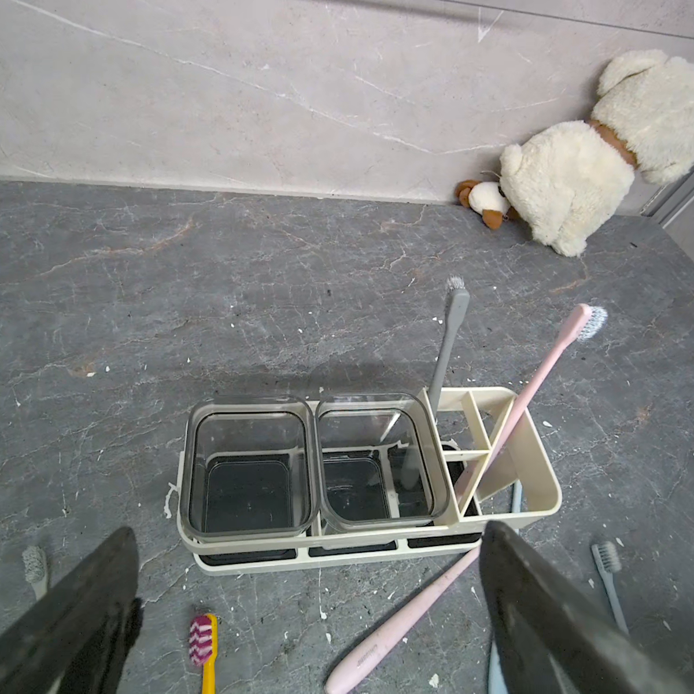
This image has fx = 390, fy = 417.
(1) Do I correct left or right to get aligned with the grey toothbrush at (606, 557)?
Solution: right
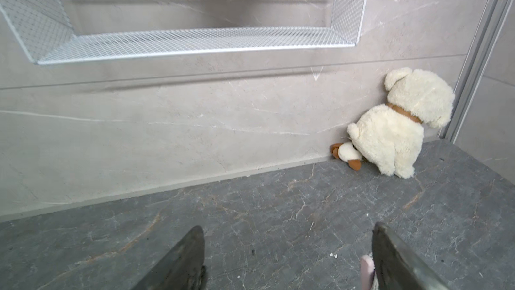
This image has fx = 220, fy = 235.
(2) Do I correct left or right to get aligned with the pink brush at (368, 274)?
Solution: right
